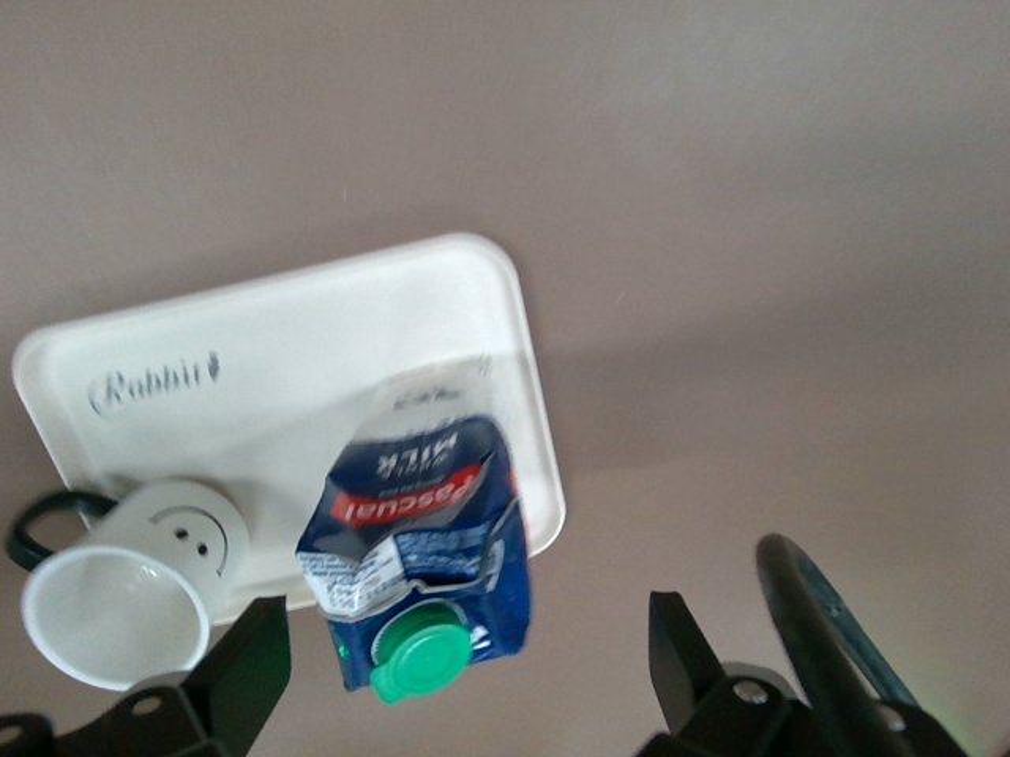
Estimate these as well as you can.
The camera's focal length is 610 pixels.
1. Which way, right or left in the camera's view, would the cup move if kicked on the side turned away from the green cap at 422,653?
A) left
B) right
B) right
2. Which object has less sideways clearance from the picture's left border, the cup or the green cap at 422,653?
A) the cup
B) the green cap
A) the cup
